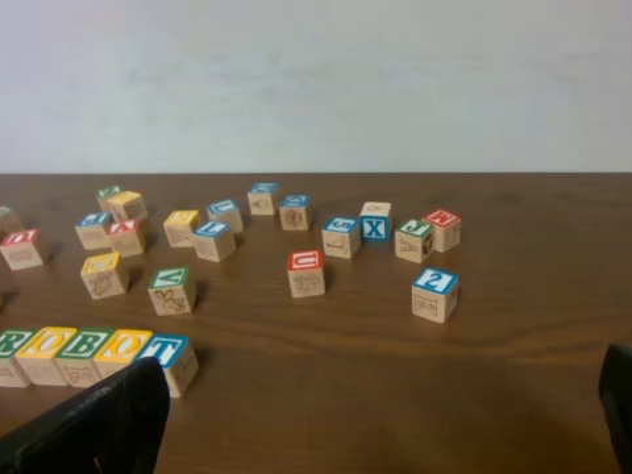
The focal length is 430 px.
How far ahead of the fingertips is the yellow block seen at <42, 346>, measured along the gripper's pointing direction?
about 17.0 cm
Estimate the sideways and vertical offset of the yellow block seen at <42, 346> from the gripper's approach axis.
left: 23.9 cm, then down: 12.9 cm
